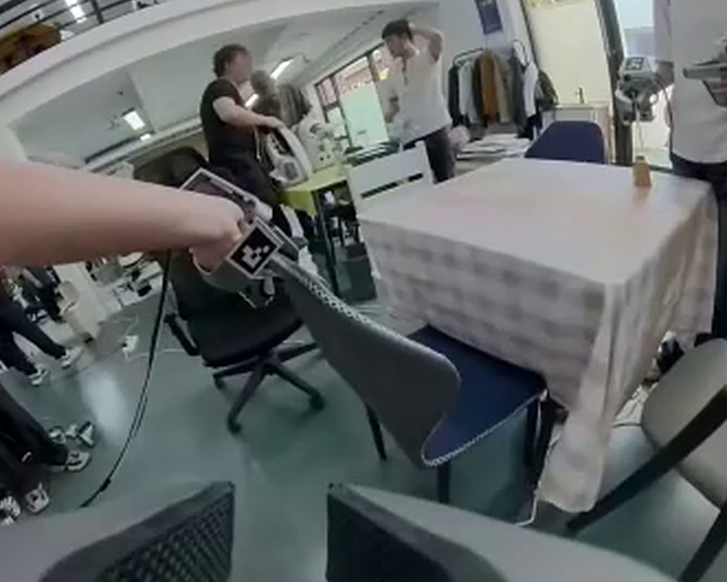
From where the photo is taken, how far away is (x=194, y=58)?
3212mm

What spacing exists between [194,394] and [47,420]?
1.256m

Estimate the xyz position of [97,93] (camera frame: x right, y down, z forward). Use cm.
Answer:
(-300.0, -250.7, 291.0)

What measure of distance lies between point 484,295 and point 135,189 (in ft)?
1.957

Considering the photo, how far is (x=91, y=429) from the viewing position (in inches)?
51.47

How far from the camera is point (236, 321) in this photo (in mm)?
1223

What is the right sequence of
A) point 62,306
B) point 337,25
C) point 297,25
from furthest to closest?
point 337,25, point 297,25, point 62,306

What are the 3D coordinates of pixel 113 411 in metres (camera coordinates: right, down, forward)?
(-1.456, 0.705, 1.521)

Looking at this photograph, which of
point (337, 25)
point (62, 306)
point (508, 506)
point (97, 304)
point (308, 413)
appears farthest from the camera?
point (337, 25)

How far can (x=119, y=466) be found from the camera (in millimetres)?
1142

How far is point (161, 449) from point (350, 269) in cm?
140.4

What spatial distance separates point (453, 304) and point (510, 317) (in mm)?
155

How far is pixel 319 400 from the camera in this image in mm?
1315

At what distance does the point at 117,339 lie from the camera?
7.971 ft

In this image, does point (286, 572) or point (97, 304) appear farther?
point (97, 304)

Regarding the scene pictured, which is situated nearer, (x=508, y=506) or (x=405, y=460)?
(x=508, y=506)

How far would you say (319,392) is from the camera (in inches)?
56.21

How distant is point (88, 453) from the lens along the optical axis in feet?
4.011

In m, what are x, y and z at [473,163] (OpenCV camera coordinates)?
(1.127, -1.279, 3.338)

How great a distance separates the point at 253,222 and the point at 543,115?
3.967 m

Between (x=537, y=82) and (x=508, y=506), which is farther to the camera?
(x=537, y=82)

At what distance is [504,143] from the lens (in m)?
3.246

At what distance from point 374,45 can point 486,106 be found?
2.782m
